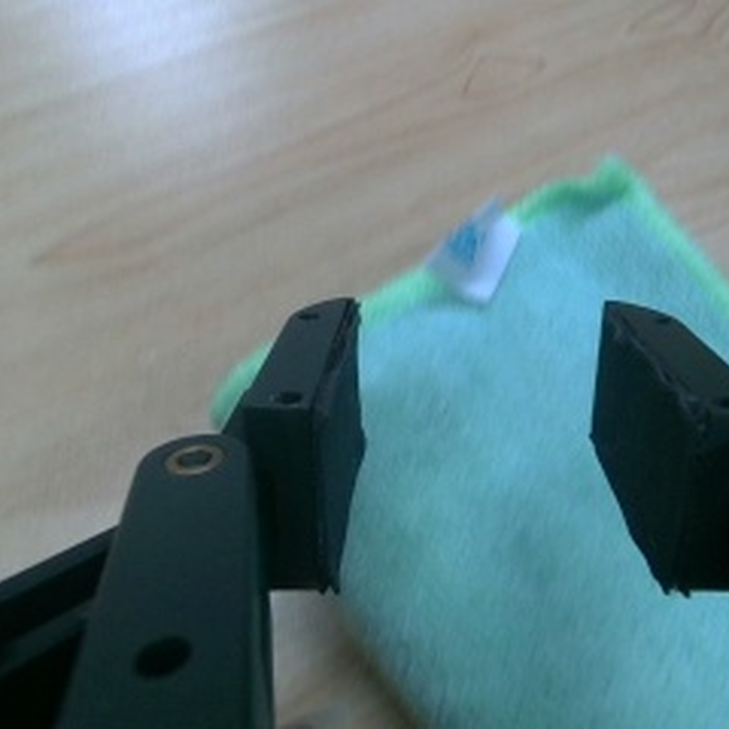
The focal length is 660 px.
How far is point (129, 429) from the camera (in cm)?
14.0
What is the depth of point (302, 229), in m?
0.168
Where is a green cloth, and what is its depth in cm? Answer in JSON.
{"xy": [523, 630], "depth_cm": 13.0}
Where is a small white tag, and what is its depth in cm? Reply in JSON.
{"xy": [472, 256], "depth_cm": 16.7}
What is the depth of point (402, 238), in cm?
17.1
